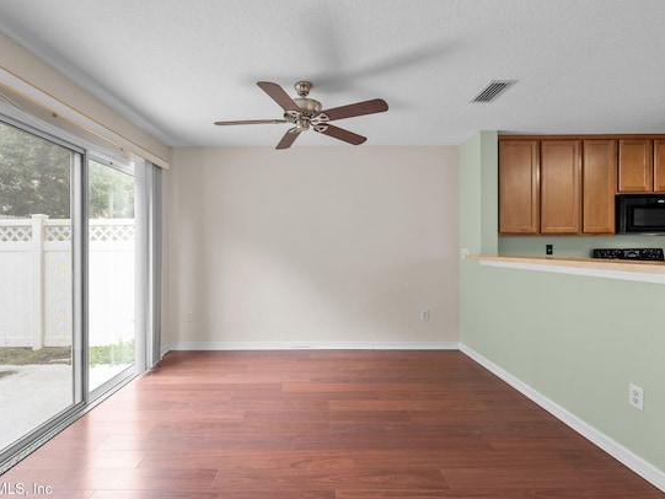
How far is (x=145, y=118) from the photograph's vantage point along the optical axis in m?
3.14

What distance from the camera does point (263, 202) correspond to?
4104 millimetres

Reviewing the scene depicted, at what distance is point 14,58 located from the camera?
186 centimetres

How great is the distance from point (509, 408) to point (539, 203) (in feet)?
7.44

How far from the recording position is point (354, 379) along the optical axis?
3.25m

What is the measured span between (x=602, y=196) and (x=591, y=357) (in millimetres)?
2458

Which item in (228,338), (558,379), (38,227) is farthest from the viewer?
(228,338)

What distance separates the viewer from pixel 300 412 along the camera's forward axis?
2564 millimetres

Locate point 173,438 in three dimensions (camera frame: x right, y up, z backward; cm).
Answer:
(-101, -119, -219)

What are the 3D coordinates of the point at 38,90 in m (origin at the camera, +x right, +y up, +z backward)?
(-1.68, 0.91, -1.93)

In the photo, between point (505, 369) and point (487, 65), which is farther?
point (505, 369)

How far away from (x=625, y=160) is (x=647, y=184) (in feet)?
1.15

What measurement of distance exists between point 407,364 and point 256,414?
5.70ft

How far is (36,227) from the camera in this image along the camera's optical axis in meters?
2.16

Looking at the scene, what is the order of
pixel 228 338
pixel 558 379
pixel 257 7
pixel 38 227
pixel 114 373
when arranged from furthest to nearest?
pixel 228 338, pixel 114 373, pixel 558 379, pixel 38 227, pixel 257 7

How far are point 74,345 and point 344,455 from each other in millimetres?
2069

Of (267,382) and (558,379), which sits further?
(267,382)

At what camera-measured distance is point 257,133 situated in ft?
11.7

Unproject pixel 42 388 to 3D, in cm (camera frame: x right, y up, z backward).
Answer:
(-191, -92, -221)

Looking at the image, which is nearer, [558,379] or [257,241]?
[558,379]

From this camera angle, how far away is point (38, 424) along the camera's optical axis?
2.17 m

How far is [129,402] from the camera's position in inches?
105

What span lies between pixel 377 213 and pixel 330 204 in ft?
1.86
